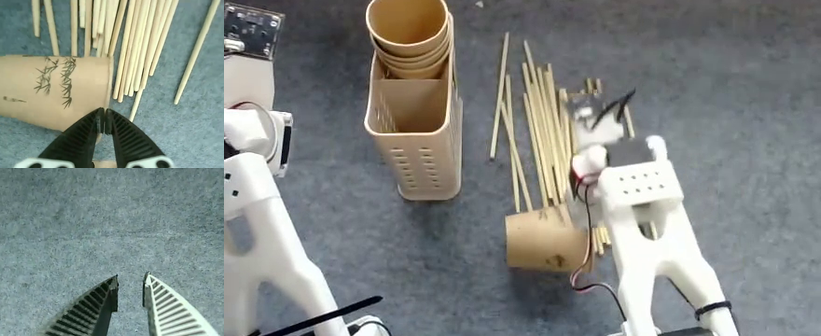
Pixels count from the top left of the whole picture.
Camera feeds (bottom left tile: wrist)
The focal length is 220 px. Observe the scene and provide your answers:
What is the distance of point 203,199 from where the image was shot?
0.255 metres

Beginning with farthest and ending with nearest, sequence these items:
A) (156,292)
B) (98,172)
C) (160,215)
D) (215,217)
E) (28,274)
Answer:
(28,274) > (98,172) > (160,215) > (215,217) > (156,292)

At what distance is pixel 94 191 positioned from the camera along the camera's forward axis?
1.003 ft

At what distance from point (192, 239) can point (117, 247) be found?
0.302 feet

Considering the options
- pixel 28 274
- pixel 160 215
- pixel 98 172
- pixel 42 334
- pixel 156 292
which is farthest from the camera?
pixel 28 274

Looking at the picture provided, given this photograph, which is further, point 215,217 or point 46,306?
point 46,306

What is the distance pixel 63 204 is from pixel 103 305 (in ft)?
0.782

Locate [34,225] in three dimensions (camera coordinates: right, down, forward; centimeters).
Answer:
(-11.4, -4.0, 33.9)

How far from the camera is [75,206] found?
31.6cm

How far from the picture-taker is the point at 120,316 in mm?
285

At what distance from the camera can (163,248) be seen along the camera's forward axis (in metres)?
0.269

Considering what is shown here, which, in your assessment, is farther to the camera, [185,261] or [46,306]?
[46,306]

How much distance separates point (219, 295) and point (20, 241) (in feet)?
0.930

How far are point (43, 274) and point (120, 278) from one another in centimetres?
11.7

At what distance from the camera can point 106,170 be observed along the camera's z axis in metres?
0.301

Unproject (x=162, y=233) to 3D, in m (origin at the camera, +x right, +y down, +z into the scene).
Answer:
(0.061, -0.023, 0.270)

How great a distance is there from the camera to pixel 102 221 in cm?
30.0

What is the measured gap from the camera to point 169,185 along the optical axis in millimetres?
270

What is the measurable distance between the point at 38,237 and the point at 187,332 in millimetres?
289

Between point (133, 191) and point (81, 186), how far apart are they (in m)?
0.076

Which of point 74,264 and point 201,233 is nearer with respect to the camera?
point 201,233

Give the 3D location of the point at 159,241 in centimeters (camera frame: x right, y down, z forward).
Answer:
(5.8, -1.3, 27.1)

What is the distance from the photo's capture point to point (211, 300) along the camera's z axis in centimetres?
24.7
